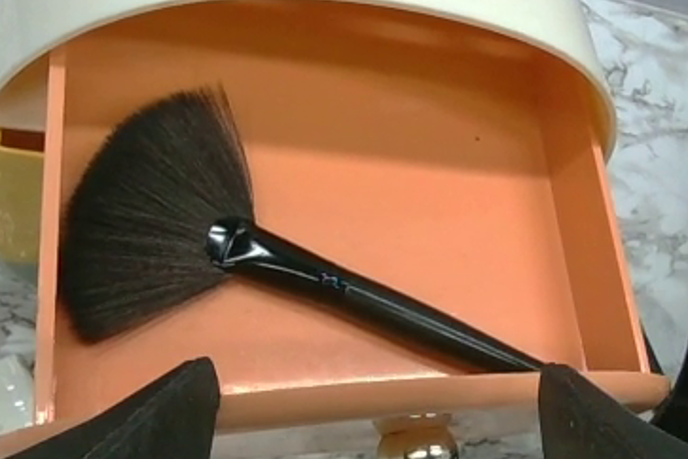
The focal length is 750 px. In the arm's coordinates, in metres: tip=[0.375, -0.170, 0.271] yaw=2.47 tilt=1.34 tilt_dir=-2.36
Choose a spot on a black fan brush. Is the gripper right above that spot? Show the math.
Black fan brush: at (162, 224)
Going straight down, the gripper lands at: (330, 412)
Offset right in the image ≈ -0.039 m
Offset up in the image ≈ 0.060 m
Image right, in the arm's axes = (cos(yaw), sin(yaw)) = (cos(2.47), sin(2.47)) = (-0.783, 0.622)
Image up, in the arm's axes = (-sin(yaw), cos(yaw)) = (-0.622, -0.783)
Move = offset right · image right + offset up · image up = -0.039 · (-0.783, 0.622) + 0.060 · (-0.622, -0.783) = (-0.007, -0.071) m
Target = tip + move = (0.375, -0.170) + (-0.007, -0.071) = (0.368, -0.241) m
Distance to move = √((-0.007)² + (-0.071)²) = 0.071 m
Lined up (within 0.02 m)? 0.071 ≥ 0.02, so no
